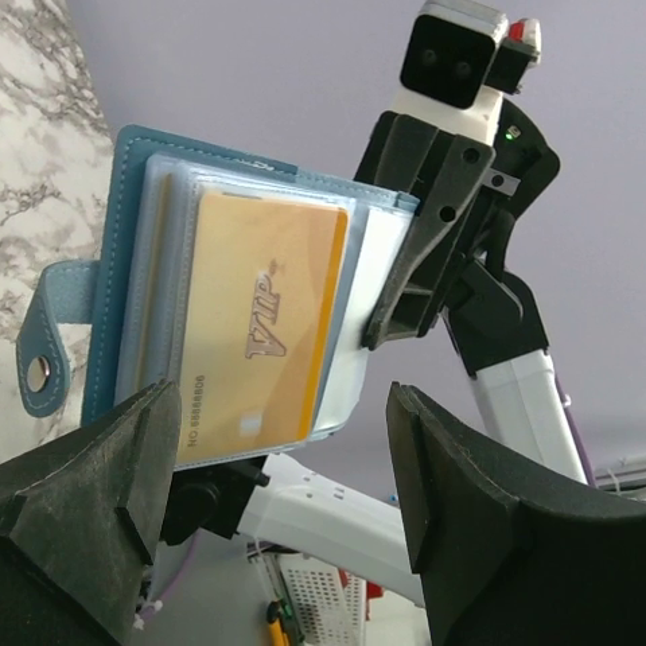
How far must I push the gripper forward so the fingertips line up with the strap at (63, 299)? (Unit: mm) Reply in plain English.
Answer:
28 millimeters from the fingertips.
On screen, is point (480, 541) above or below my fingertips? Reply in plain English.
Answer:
Point (480, 541) appears below the fingertips in the camera image.
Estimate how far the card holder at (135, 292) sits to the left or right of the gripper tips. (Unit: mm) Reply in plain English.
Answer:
Roughly 46 millimeters left for the card holder at (135, 292).
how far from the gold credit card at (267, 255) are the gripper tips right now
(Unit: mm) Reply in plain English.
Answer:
About 47 millimeters from the gold credit card at (267, 255).
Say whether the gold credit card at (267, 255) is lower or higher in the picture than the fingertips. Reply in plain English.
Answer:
In the picture, the gold credit card at (267, 255) appears higher than the fingertips.
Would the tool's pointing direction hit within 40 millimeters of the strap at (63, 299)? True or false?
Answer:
False
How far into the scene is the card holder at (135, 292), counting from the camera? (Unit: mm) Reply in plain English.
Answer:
161 millimeters, roughly.
